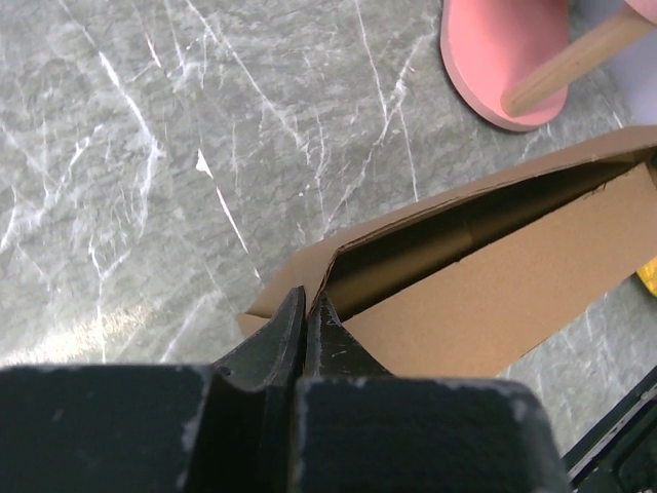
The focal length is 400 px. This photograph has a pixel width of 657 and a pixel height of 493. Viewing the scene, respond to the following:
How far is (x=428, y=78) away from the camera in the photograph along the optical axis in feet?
1.50

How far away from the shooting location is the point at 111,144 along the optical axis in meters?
0.33

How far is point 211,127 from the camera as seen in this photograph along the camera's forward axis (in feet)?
1.18

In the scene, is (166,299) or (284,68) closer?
(166,299)

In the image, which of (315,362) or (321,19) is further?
(321,19)

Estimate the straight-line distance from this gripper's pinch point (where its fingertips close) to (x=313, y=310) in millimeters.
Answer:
31

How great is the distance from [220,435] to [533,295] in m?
0.21

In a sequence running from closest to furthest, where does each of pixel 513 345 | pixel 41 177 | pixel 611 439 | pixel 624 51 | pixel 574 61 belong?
pixel 513 345 → pixel 41 177 → pixel 574 61 → pixel 611 439 → pixel 624 51

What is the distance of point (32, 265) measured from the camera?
29.2 centimetres

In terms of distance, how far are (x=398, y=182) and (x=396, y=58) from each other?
14.8cm

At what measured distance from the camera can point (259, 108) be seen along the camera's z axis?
37.8cm

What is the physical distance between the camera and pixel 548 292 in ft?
0.70

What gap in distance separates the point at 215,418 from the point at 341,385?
15 millimetres

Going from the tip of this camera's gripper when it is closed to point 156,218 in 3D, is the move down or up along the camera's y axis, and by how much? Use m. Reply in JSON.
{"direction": "up", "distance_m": 0.043}

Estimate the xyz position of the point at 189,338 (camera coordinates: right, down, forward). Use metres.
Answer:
(-0.110, 0.071, 0.320)

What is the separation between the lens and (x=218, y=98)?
1.201 feet

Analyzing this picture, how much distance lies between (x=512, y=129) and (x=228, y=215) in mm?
343

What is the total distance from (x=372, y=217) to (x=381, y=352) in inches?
9.40

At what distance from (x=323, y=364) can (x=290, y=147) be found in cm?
32.6

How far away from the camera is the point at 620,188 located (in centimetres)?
24.8

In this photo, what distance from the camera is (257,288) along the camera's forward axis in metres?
0.34

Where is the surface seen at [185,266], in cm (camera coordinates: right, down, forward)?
(-11.6, 1.4, 32.9)

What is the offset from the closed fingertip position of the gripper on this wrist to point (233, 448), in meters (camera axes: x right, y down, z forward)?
(-0.005, 0.006, -0.102)

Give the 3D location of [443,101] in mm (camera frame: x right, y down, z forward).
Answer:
(134, -169, 458)

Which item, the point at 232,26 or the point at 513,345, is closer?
the point at 513,345

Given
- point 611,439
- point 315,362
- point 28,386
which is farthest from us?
point 611,439

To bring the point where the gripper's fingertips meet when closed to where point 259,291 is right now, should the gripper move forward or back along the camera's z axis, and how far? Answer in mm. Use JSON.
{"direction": "forward", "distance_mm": 196}
